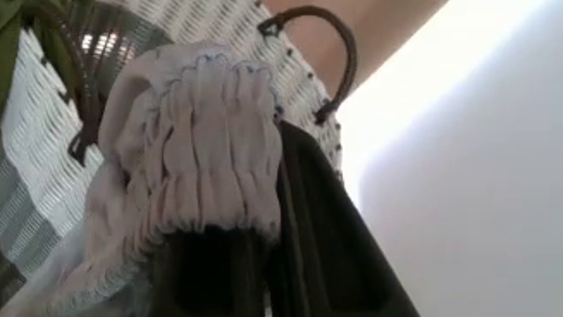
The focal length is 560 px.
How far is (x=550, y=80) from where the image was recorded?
82.4cm

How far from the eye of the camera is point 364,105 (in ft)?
3.713

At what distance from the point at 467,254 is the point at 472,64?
0.304 meters

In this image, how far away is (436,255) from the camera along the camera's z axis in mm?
914

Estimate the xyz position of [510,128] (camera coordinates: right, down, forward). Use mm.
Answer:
(330, -44, 858)

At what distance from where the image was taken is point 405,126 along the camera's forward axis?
3.371 feet

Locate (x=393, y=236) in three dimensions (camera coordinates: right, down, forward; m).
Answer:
(0.189, 0.134, 0.988)

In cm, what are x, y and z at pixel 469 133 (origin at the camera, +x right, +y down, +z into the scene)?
(29.1, -3.9, 91.9)

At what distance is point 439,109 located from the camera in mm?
975

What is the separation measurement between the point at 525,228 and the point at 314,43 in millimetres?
524

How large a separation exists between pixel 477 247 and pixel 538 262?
10.1 centimetres

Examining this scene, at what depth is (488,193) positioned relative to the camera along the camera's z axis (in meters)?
0.863

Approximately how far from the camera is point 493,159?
2.859 ft

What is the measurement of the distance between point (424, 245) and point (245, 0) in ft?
1.650

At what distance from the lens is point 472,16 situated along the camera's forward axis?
960mm

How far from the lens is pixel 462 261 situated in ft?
2.861
